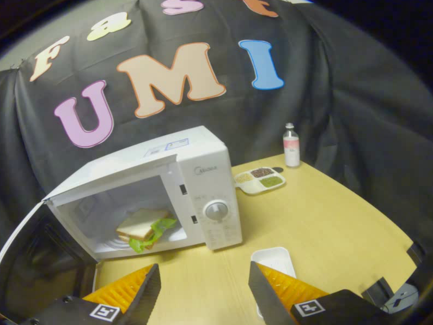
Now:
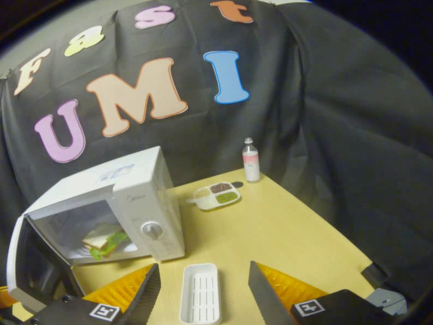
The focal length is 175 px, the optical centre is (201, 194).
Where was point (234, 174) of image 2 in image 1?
[272, 160]
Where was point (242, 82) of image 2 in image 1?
[276, 70]
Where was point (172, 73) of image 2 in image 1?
[209, 57]
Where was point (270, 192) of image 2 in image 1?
[313, 177]
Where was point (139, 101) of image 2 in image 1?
[175, 82]
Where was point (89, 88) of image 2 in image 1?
[120, 68]
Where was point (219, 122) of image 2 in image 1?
[255, 108]
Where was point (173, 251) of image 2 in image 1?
[232, 237]
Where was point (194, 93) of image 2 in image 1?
[230, 78]
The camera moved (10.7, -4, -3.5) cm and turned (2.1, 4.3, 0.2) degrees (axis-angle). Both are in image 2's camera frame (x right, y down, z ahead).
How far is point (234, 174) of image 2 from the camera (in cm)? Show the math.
Same point in image 1: (272, 160)
Lens distortion: too large to triangulate
Estimated depth ≈ 78.5 cm
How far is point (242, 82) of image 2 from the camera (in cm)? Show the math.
Same point in image 1: (276, 70)
Lens distortion: too large to triangulate
Estimated depth ≈ 59.3 cm
